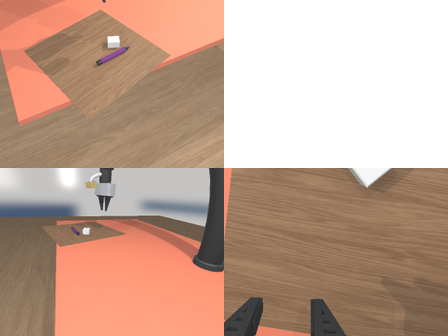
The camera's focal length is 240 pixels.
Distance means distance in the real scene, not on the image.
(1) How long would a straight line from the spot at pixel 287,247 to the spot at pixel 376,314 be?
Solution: 0.121 m
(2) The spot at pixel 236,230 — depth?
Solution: 0.224 m
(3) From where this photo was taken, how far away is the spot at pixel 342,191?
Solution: 0.222 m
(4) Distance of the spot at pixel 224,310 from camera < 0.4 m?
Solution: yep
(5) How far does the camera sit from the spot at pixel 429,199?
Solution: 0.235 m
